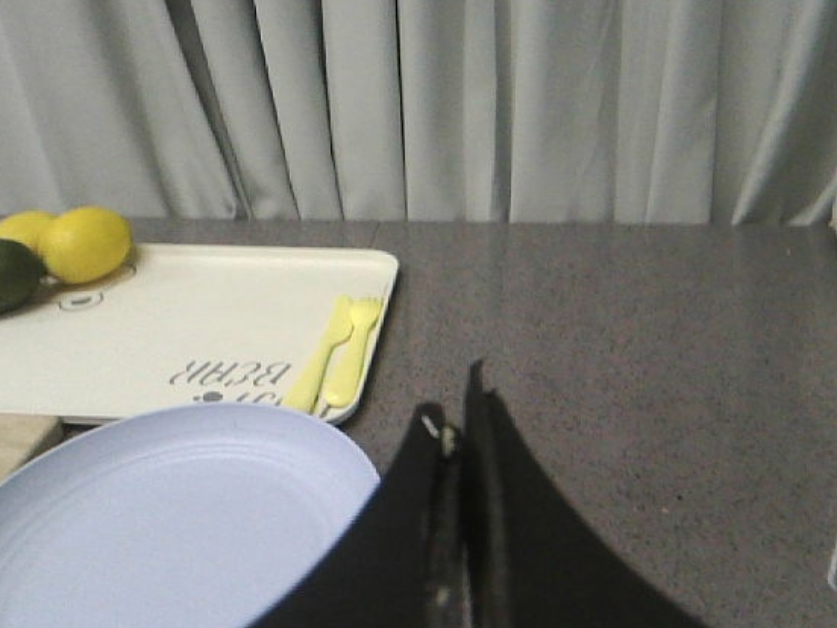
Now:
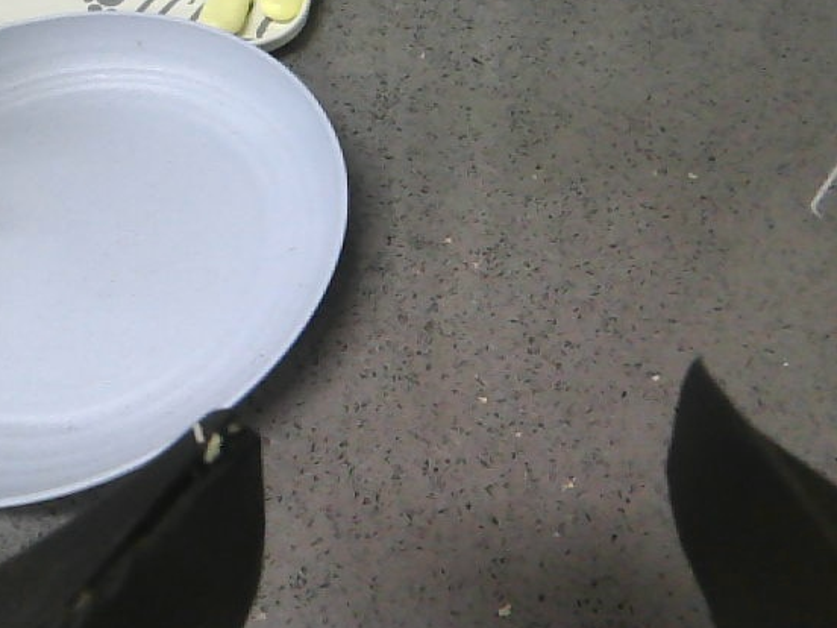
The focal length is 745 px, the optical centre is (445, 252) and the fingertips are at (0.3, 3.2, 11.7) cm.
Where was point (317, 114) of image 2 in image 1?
[367, 466]
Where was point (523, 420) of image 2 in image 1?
out of view
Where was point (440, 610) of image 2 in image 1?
out of view
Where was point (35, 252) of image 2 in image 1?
[141, 582]
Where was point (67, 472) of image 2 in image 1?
out of view
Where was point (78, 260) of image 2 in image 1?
[173, 586]
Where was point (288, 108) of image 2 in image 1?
[345, 464]
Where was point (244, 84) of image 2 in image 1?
[312, 449]
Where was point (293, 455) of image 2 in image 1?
out of view
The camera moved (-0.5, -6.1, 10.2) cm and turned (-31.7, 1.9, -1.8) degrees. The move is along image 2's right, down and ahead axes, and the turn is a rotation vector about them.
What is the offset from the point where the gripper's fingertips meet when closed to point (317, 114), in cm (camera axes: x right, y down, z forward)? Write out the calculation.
Match in image 1: (367, 466)
Lens distortion: small
Corrected for the turn = (367, 466) rotated by (31.7, -1.9, 1.8) degrees = (341, 40)
Shift in y = 40 - 114 = -74 px
Pixels from centre = 40 - 252 = -212 px
Depth = (focal length * move down - pixels from centre * move ahead) / shift = (745 * (-6.1) - (-212) * 10.2) / (-74) = (-4544.5 - (-2162.4)) / (-74) = -2382.1 / (-74) = 32.2 cm
Right of the camera = (x - centre x) * depth / focal length = (317 - 445) * 32.2 / 745 = -5.5 cm
Down from the camera = (y - centre y) * depth / focal length = (114 - 252) * 32.2 / 745 = -6.0 cm
Offset = (right, down, depth) - fingertips = (-5.5, -6.0, 32.2) - (0.3, 3.2, 11.7) = (-5.8, -9.2, 20.5) cm
Is that point where the fingertips would close? no
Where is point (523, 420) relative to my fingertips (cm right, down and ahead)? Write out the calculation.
Match in image 1: out of view, so can't triangulate
Estimated depth ~ 28.1 cm
Right of the camera = (x - centre x) * depth / focal length = (523 - 445) * 28.1 / 745 = 2.9 cm
Down from the camera = (y - centre y) * depth / focal length = (420 - 252) * 28.1 / 745 = 6.3 cm
Offset = (right, down, depth) - fingertips = (2.9, 6.3, 28.1) - (0.3, 3.2, 11.7) = (2.6, 3.1, 16.4) cm
Is that point where the fingertips would close? no
